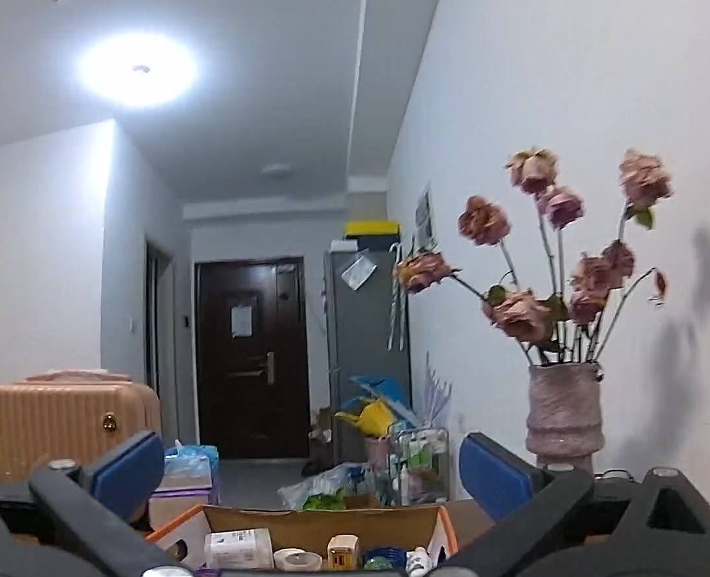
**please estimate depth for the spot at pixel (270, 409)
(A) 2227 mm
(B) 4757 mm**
(B) 4757 mm

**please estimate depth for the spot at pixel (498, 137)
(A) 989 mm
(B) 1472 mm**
(B) 1472 mm

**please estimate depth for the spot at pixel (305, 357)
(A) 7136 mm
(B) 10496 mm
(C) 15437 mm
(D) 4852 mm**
(D) 4852 mm

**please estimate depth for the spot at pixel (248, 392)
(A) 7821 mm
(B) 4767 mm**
(B) 4767 mm

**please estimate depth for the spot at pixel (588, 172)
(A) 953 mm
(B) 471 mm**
(A) 953 mm

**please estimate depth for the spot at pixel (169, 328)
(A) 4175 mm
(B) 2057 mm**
(A) 4175 mm

